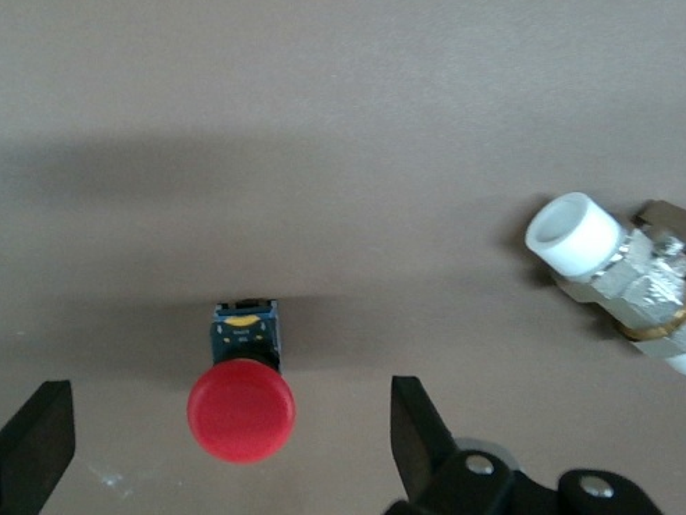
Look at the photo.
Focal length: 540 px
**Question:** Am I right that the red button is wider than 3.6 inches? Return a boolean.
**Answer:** false

